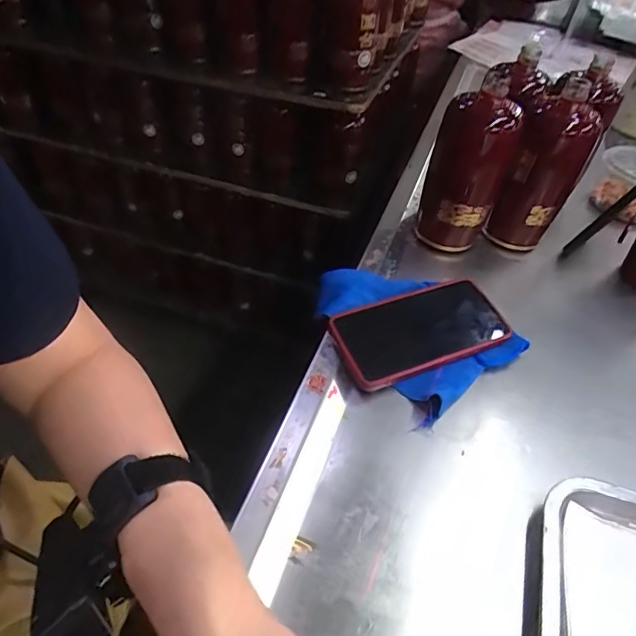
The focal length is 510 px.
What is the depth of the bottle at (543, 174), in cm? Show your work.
Edge pixels: (588, 80), (504, 248)
Actual span across the view ≈ 22.4 cm
Apparent span = √((588 − 504)² + (248 − 80)²) = 188 px
Distance from the camera = focal length × actual span ÷ apparent span = 510 × 22.4 ÷ 188 = 60.8 cm
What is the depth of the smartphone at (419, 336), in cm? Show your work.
Edge pixels: (340, 359), (492, 303)
Actual span across the view ≈ 15.4 cm
Apparent span = √((492 − 340)² + (359 − 303)²) = 162 px
Distance from the camera = focal length × actual span ÷ apparent span = 510 × 15.4 ÷ 162 = 48.5 cm
